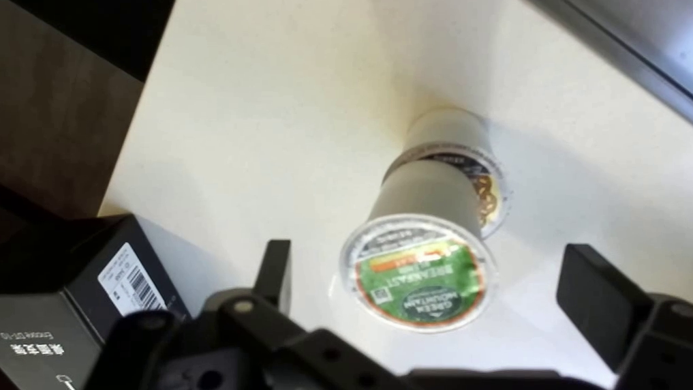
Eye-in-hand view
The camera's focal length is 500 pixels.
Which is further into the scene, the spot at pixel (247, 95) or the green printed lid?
the spot at pixel (247, 95)

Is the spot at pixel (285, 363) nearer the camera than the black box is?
yes

